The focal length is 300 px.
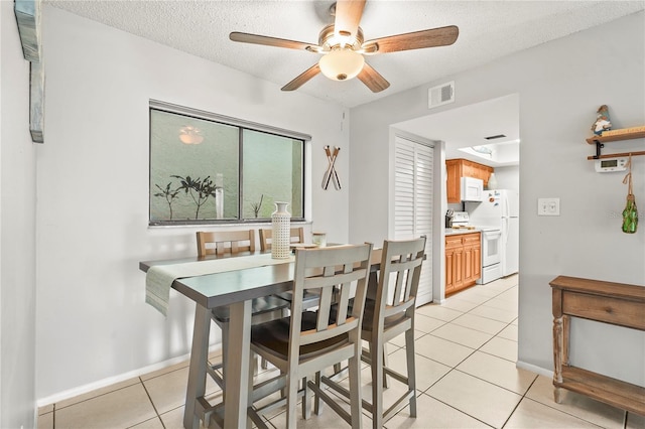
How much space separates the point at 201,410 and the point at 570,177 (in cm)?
280

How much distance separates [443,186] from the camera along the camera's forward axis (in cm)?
399

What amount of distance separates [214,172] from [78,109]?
104 cm

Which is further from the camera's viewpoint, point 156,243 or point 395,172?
point 395,172

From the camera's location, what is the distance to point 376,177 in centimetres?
351

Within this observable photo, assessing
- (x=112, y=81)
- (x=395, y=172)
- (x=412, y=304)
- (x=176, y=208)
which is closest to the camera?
(x=412, y=304)

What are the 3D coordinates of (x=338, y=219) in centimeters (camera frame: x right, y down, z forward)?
(19, 5, 365)

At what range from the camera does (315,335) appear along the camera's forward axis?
4.25ft

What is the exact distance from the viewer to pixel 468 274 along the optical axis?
4.58 meters

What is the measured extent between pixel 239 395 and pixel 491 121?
3.23 m

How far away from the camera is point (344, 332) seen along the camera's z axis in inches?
57.0

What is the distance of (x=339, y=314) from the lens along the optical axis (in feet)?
4.56

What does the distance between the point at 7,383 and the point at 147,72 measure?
86.4 inches

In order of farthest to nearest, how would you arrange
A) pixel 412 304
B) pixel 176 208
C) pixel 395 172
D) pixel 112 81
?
pixel 395 172
pixel 176 208
pixel 112 81
pixel 412 304

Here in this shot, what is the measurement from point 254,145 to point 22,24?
2233 mm

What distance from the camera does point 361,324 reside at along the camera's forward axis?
5.02ft

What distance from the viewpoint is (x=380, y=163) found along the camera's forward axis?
11.4 ft

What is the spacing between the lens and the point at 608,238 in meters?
2.04

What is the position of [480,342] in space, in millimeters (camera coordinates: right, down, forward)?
(1451, 1182, 2795)

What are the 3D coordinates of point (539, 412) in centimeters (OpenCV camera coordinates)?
(132, 120, 185)

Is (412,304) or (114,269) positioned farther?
(114,269)

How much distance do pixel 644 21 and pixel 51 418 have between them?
171 inches
